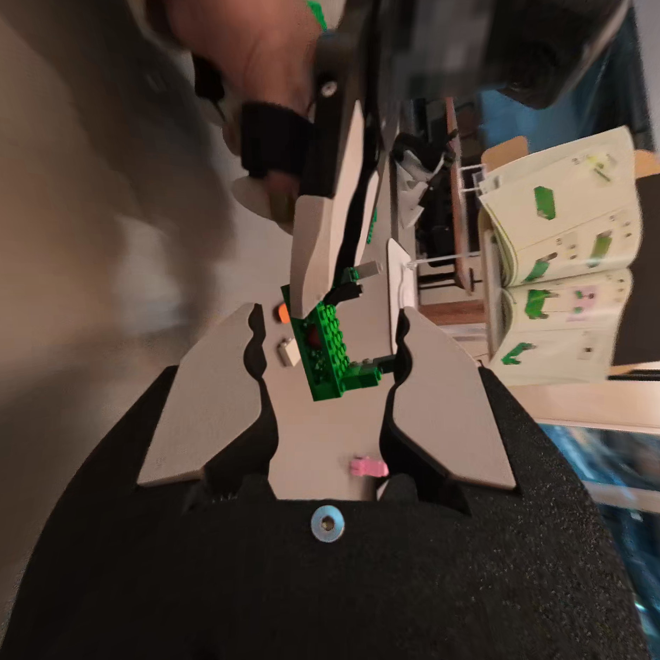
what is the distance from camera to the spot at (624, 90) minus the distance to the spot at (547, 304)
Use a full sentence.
In this image, the spot at (624, 90) is behind the spot at (547, 304) by roughly 2645 mm.
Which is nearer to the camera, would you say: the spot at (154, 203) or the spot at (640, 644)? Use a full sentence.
Between the spot at (154, 203) and the spot at (640, 644), the lens is nearest to the spot at (640, 644).
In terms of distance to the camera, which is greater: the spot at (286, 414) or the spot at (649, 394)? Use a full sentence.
Measured from the camera, the farther of the spot at (286, 414) and the spot at (649, 394) is the spot at (649, 394).
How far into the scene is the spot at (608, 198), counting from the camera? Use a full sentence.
The spot at (608, 198) lies at roughly 383 mm from the camera.
